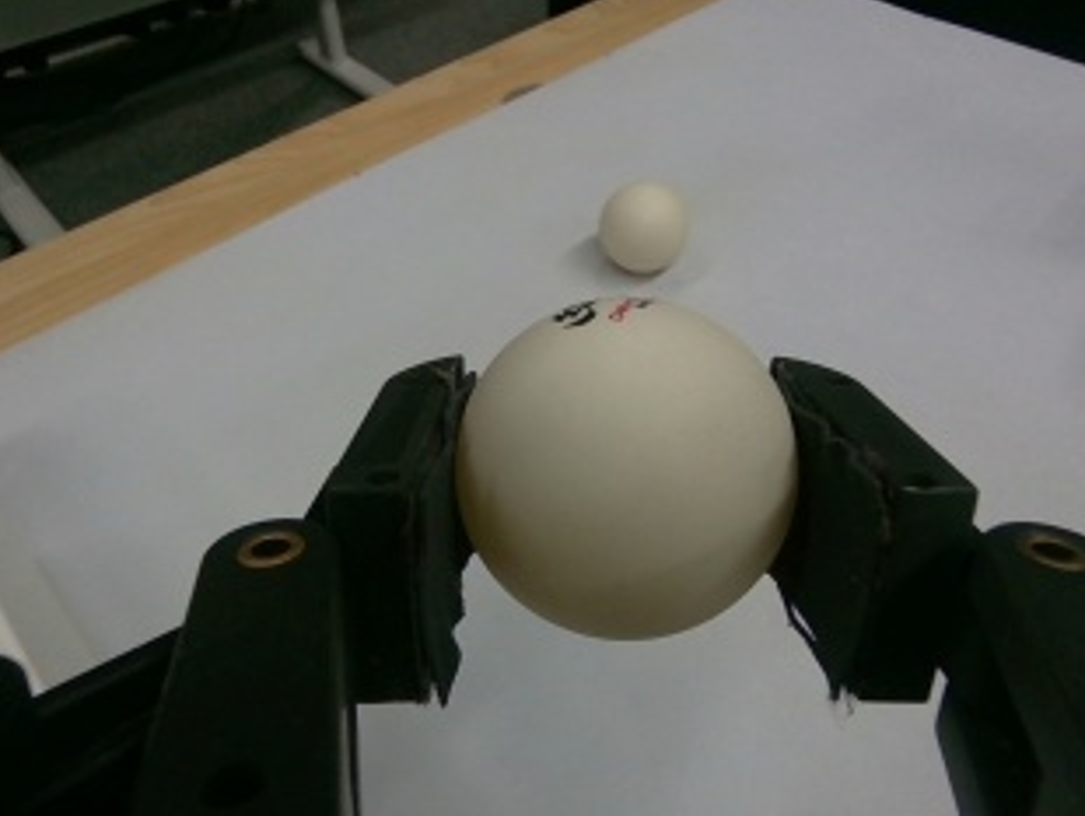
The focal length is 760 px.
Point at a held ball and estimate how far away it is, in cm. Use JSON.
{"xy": [628, 467], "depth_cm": 6.9}
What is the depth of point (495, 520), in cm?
7.5
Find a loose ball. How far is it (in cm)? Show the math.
Pixel: (638, 222)
Edge pixels: (642, 183), (642, 274)
Span in the image = 274 - 183 = 91 px
Actual span ≈ 3.9 cm
Distance from the camera = focal length · actual span / span in the image = 760 · 3.9 / 91 = 32.6 cm
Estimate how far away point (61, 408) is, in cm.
30.0
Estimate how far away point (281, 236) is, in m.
0.375
